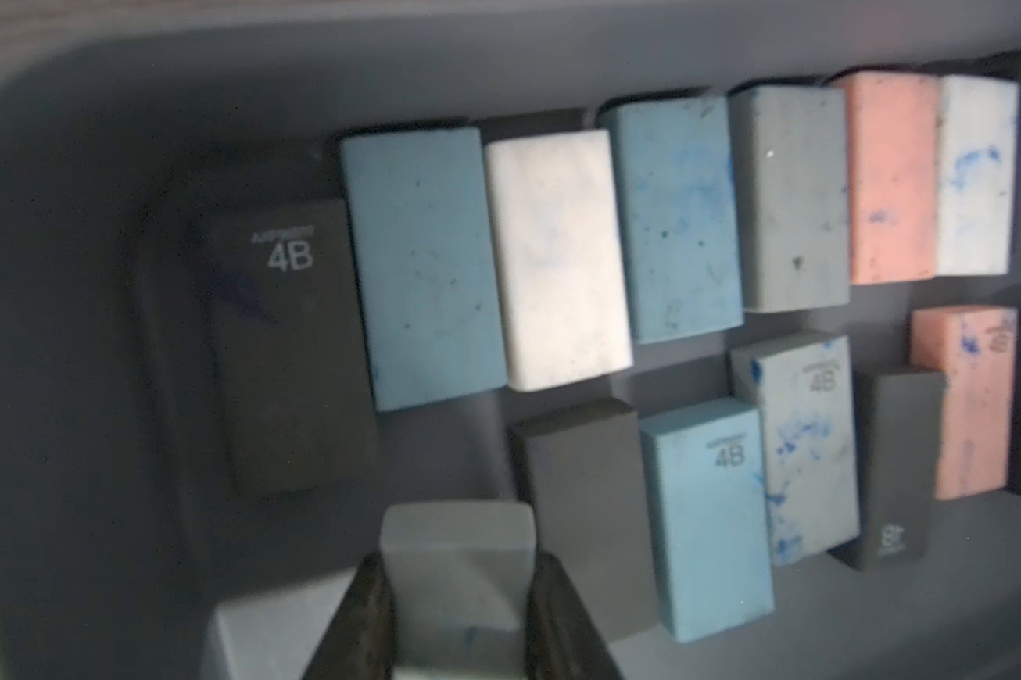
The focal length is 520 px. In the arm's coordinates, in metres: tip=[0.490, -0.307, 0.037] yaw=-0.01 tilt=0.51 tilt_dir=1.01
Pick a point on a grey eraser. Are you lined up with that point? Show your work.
Grey eraser: at (455, 621)
Where the gripper would land: (451, 588)
Offset right in the picture ≈ -0.003 m
Offset up in the picture ≈ 0.003 m
Picture right, in the arm's axes = (cos(yaw), sin(yaw)) = (cos(-0.01), sin(-0.01)) = (1.000, -0.010)
Picture up, in the arm's axes = (-sin(yaw), cos(yaw)) = (0.010, 1.000)
Move = offset right × picture right + offset up × picture up = -0.003 × (1.000, -0.010) + 0.003 × (0.010, 1.000) = (-0.003, 0.003) m
Goal = tip + move = (0.490, -0.307) + (-0.003, 0.003) = (0.487, -0.304) m
Length of the move = √((-0.003)² + 0.003²) = 0.004 m
Lined up (within 0.02 m)? 0.004 < 0.02, so yes
